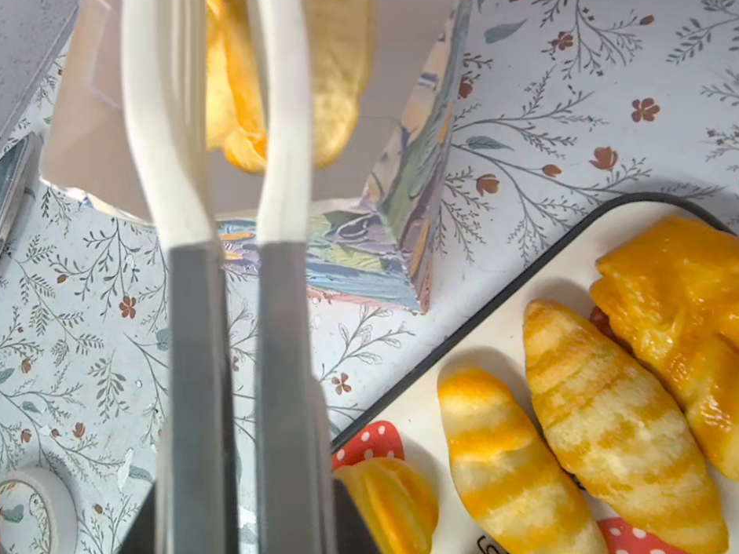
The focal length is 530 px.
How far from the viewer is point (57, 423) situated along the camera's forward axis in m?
0.431

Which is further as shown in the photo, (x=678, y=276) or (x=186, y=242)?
(x=678, y=276)

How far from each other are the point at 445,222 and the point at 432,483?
0.167 meters

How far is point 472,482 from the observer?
0.350 meters

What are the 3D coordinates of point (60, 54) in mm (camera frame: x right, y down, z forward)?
(-330, -222, 491)

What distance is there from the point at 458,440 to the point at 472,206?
15.1 cm

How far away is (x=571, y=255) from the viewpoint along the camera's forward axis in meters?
0.380

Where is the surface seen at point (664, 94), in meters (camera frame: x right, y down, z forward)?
(0.193, -0.118, 0.399)

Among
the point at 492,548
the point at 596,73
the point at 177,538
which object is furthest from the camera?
the point at 596,73

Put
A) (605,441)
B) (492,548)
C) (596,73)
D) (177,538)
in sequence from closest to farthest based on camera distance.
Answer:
(177,538)
(605,441)
(492,548)
(596,73)

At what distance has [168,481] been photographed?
6.6 centimetres

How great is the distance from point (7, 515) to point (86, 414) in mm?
111

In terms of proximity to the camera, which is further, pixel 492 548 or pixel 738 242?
pixel 492 548

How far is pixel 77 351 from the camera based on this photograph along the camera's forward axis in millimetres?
437

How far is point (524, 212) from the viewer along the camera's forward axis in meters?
0.402

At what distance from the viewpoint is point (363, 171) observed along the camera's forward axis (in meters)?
0.141

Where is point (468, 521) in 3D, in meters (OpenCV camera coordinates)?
(0.057, 0.143, 0.379)

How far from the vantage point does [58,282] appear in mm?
450

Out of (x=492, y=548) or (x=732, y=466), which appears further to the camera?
(x=492, y=548)

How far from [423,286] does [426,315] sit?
67 mm

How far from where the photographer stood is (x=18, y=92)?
0.537 m

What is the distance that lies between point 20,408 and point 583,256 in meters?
0.471

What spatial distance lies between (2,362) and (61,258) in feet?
0.352
